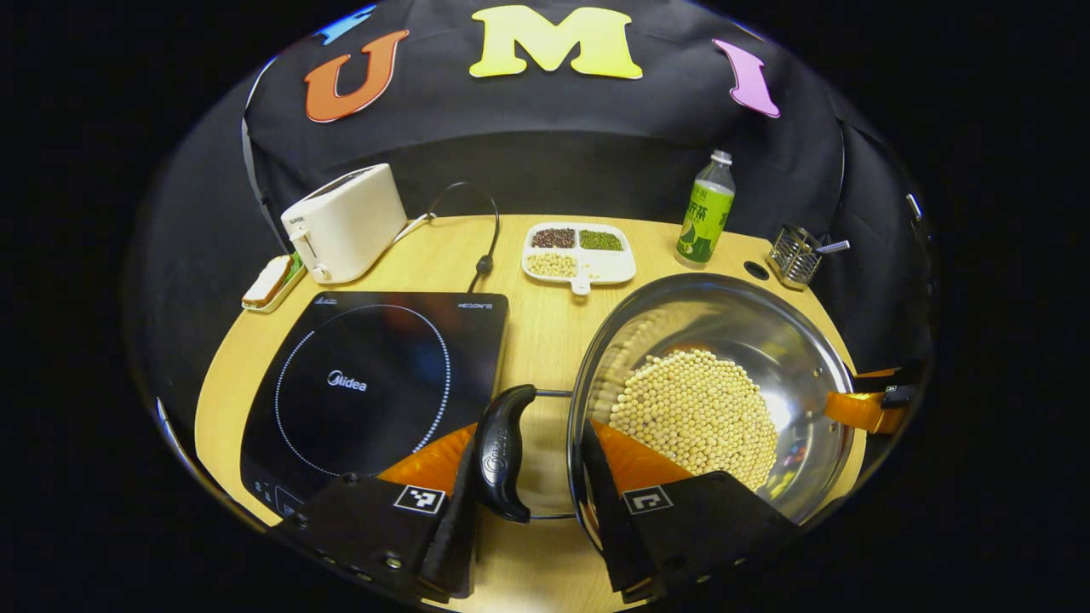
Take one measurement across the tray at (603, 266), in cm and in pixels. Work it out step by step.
True span ≈ 15.4 cm
Edges: (522, 255), (633, 261)
Apparent span = √((633 − 522)² + (261 − 255)²) = 111 px
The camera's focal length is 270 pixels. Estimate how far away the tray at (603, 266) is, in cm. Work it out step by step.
Distance from the camera = focal length × true span / apparent span = 270 × 15.4 / 111 = 37.5 cm
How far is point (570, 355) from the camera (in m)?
0.266
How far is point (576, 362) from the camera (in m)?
0.260
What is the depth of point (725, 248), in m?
0.404
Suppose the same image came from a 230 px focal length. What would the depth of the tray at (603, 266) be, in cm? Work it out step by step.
Distance from the camera = focal length × true span / apparent span = 230 × 15.4 / 111 = 31.9 cm
